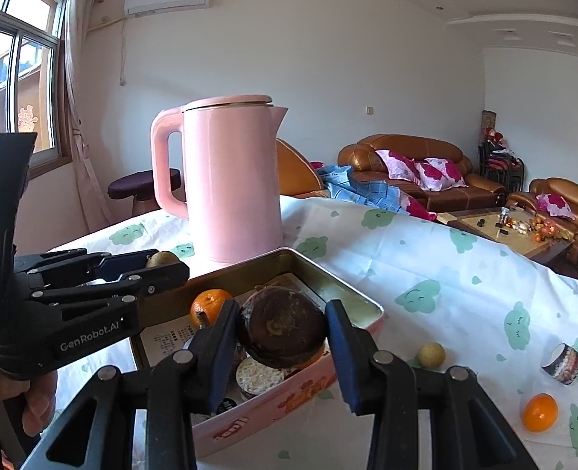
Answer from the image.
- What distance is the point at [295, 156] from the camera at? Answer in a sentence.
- The camera is separated from the point at [295, 156] by 1.35 m.
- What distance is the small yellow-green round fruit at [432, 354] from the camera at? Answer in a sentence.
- The camera is separated from the small yellow-green round fruit at [432, 354] by 0.19 m.
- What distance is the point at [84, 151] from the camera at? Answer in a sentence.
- The camera is separated from the point at [84, 151] by 1.59 m.
